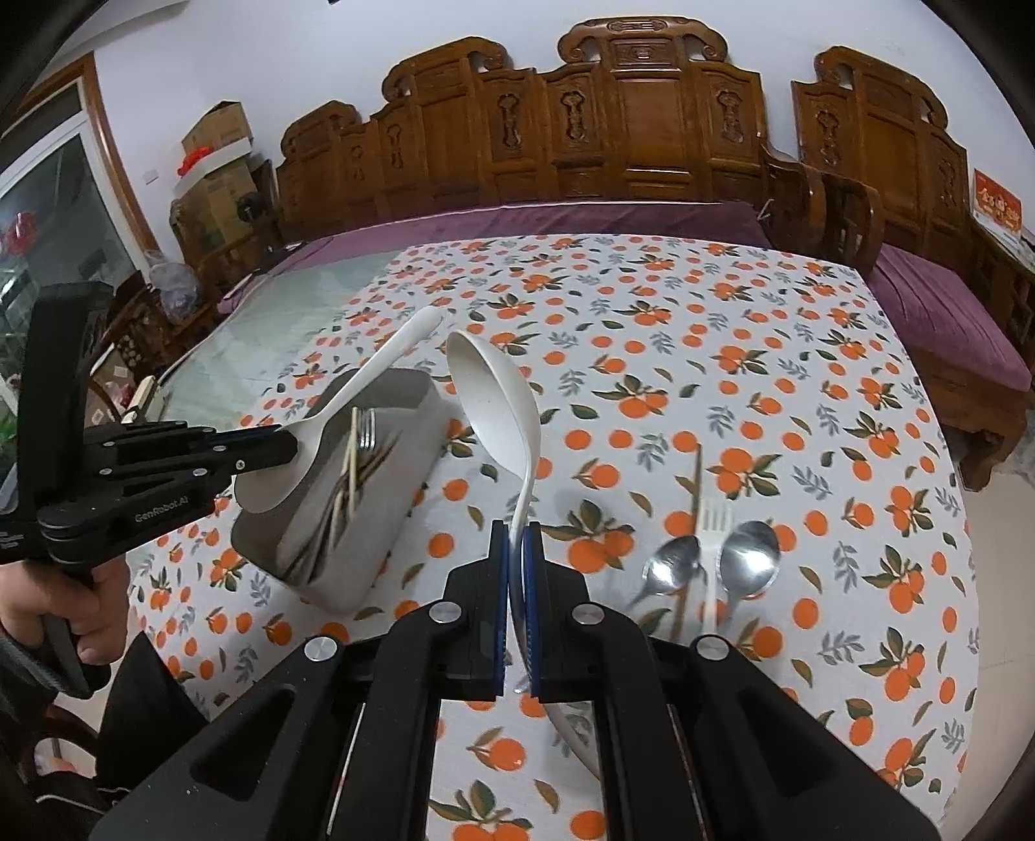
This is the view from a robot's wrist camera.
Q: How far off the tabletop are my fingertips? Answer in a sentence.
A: The drop is 5.1 inches.
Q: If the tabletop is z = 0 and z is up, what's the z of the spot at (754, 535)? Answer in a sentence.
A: Its height is 0.8 inches.
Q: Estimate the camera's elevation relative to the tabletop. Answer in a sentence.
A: It's 9.8 inches up.
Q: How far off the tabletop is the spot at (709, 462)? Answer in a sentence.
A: It's 0.0 inches up.
